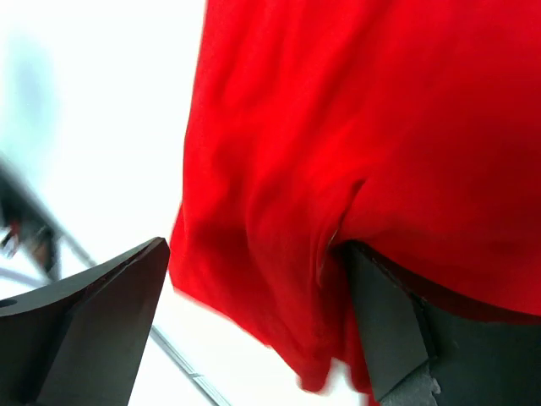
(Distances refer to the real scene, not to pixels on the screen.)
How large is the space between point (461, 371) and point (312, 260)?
8.2cm

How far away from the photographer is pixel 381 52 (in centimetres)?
11.2

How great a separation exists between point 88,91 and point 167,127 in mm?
80

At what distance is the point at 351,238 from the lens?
13.5cm

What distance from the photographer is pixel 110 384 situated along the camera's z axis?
0.096m

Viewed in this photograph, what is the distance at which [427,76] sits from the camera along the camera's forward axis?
10.7 cm

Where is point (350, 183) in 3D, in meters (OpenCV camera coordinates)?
(0.031, -0.009, 0.127)

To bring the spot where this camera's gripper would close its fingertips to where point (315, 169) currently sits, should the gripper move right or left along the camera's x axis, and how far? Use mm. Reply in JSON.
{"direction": "right", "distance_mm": 25}

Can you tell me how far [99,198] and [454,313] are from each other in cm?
26.4

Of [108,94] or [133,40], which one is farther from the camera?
[108,94]

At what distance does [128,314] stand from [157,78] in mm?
130

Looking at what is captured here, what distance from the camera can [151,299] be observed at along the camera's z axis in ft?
0.421

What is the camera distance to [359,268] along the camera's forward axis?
5.00 inches

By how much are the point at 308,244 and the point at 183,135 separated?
95 millimetres

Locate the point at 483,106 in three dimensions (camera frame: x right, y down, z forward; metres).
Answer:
(0.066, -0.031, 0.101)

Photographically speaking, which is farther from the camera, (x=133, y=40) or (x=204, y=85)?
(x=133, y=40)

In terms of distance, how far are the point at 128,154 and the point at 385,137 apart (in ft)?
0.558

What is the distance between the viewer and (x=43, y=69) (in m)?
0.247

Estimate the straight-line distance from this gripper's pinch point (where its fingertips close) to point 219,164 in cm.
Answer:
4.3

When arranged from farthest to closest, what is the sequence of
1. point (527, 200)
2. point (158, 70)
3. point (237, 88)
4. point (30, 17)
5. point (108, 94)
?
point (30, 17) → point (108, 94) → point (158, 70) → point (237, 88) → point (527, 200)

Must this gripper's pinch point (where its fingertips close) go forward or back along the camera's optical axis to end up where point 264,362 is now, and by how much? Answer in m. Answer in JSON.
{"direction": "forward", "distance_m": 0.062}

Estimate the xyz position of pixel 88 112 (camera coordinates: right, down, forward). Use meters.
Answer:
(-0.129, -0.068, 0.231)

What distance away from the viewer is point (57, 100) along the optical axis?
25.1 centimetres

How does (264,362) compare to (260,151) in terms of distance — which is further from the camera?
(264,362)

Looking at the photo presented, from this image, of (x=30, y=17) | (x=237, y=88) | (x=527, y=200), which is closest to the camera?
(x=527, y=200)

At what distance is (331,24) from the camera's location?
117 mm

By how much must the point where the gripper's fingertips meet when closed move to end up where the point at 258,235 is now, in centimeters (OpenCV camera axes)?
(0.0, -0.4, 0.6)
